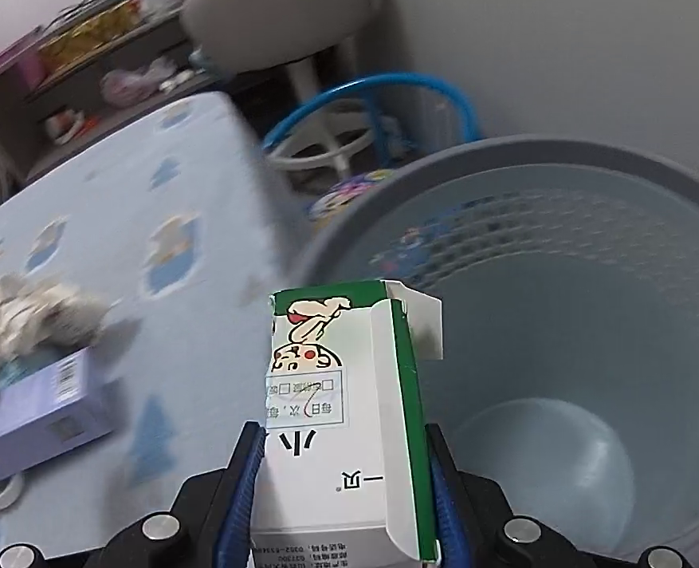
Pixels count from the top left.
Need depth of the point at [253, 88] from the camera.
around 61.5 in
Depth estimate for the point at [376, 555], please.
around 3.5 in
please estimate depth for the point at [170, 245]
around 13.9 in
